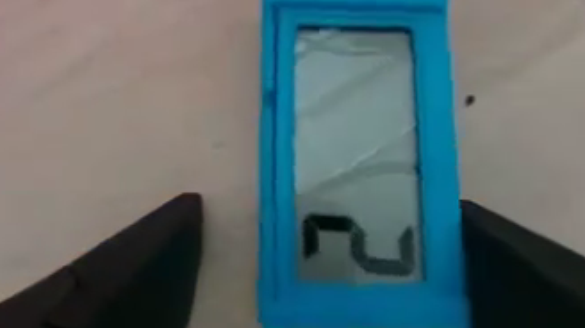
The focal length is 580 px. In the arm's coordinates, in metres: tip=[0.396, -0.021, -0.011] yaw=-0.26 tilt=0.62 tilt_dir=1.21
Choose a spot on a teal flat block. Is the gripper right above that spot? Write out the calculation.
Teal flat block: pixel (361, 152)
Where the gripper would land: (320, 222)
Offset right in the picture ≈ 0.003 m
Offset up in the picture ≈ 0.010 m
Picture right, in the arm's axes = (cos(yaw), sin(yaw)) = (cos(-0.26), sin(-0.26)) = (0.966, -0.257)
Picture up, in the arm's axes = (-sin(yaw), cos(yaw)) = (0.257, 0.966)
Move = offset right × picture right + offset up × picture up = 0.003 × (0.966, -0.257) + 0.010 × (0.257, 0.966) = (0.005, 0.009) m
Goal = tip + move = (0.396, -0.021) + (0.005, 0.009) = (0.401, -0.012) m
Length of the move = √(0.005² + 0.009²) = 0.010 m
Lined up (within 0.02 m)? 0.010 < 0.02, so yes
